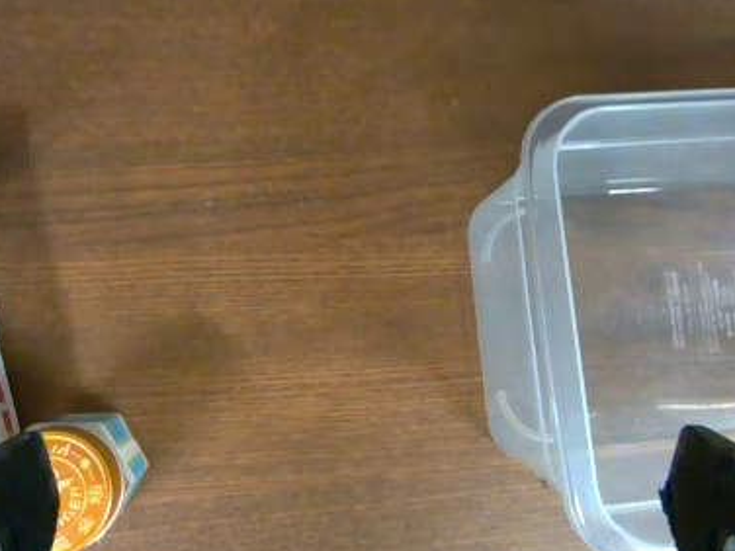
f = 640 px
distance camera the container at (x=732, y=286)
About 294 mm.
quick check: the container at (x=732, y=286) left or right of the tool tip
Right, as far as I can tell.
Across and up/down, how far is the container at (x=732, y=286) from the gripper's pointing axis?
You'd move 170 mm to the right and 77 mm down.
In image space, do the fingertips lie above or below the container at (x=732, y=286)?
In the frame, the fingertips are below the container at (x=732, y=286).
